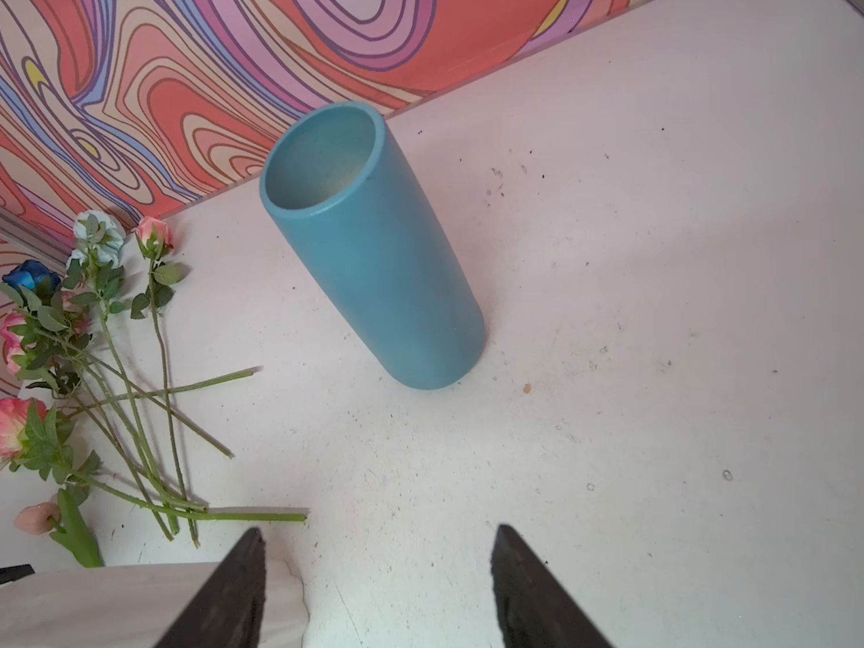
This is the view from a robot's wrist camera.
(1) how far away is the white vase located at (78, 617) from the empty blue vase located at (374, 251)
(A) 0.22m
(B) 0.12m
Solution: A
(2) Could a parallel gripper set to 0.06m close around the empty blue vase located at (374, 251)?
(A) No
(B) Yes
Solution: A
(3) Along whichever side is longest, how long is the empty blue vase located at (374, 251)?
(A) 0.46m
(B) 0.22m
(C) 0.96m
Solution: B
